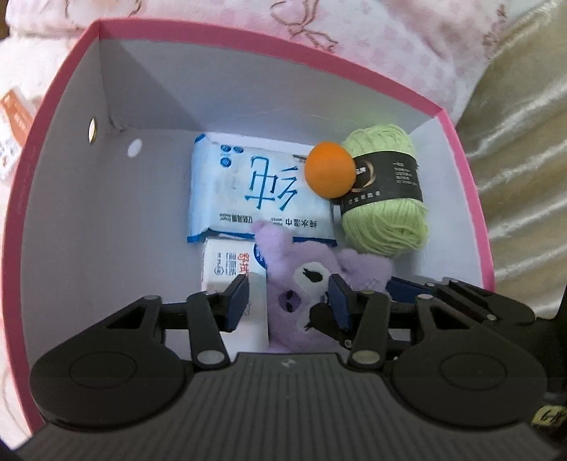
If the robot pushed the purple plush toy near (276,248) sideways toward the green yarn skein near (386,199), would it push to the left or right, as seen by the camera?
right
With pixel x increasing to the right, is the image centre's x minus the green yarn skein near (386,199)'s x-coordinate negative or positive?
negative
